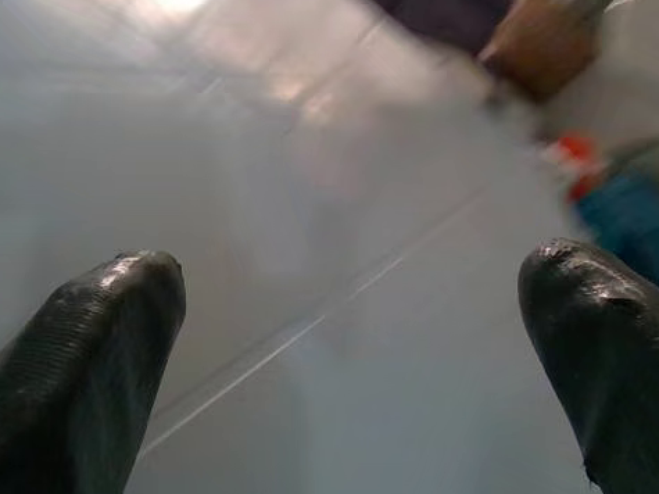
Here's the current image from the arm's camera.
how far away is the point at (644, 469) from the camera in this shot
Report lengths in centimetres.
Around 6.8 cm.
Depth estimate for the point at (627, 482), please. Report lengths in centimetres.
Around 7.1 cm.
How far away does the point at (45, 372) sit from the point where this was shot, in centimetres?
Around 6.2 cm.
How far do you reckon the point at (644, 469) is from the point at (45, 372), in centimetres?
Around 7.1 cm.
